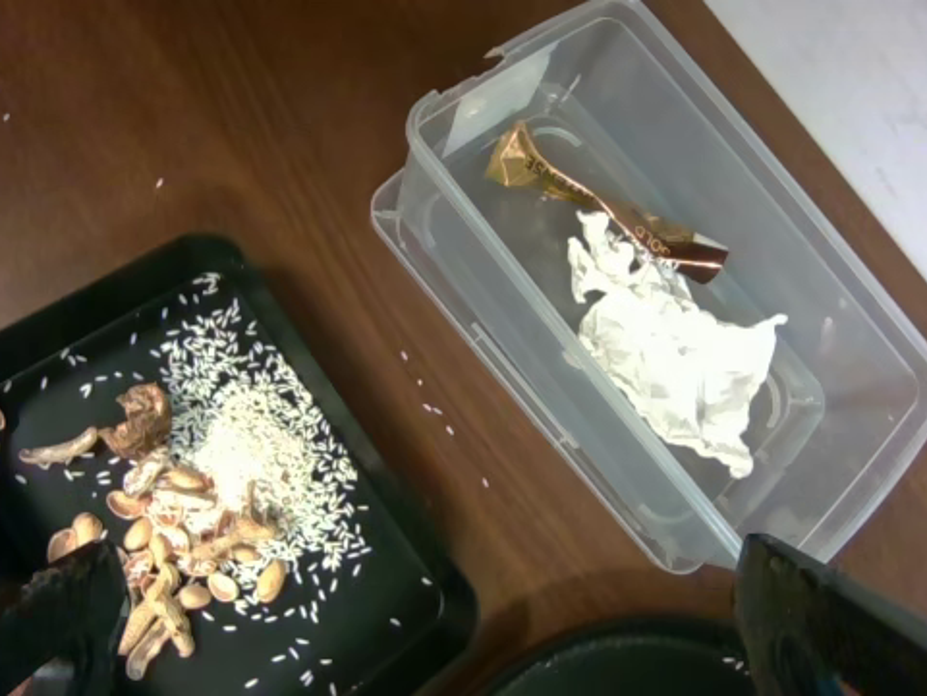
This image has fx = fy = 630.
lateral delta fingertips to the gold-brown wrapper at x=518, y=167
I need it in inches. My estimate is 2.2 in right.
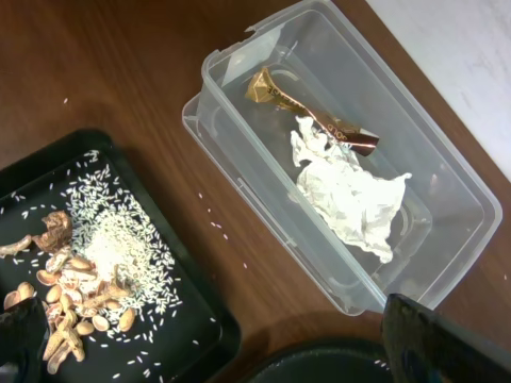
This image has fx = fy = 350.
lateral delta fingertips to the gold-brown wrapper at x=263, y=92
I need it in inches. My estimate is 2.2 in right.
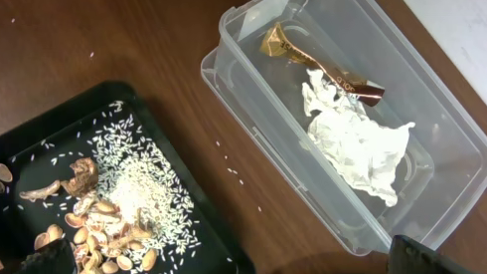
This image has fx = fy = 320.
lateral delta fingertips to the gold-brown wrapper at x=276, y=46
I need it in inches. My estimate is 2.2 in right.
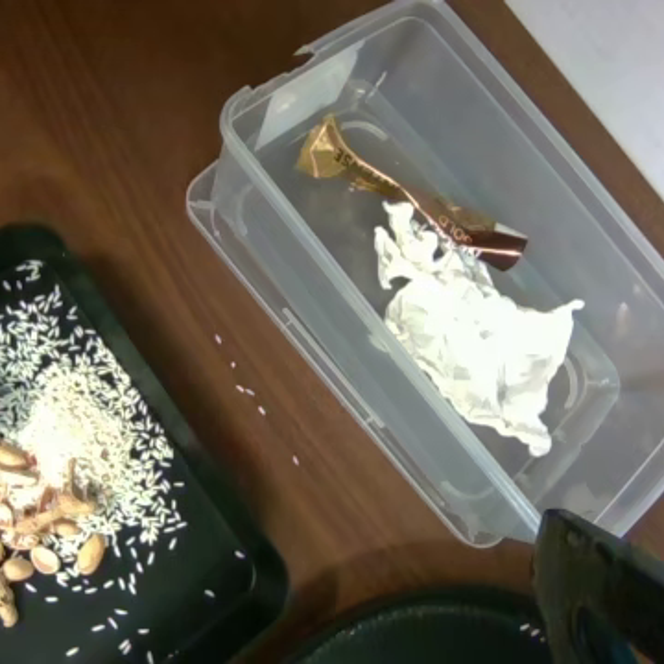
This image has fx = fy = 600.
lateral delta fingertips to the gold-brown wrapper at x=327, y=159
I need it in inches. My estimate is 2.2 in right.
